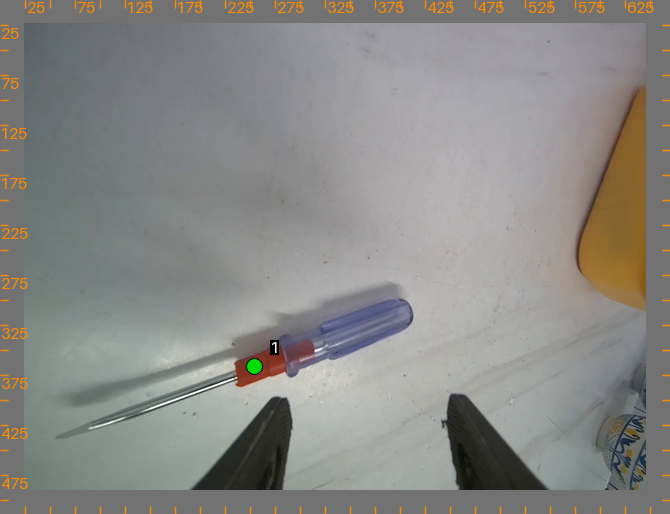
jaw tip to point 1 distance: 6.0 cm.
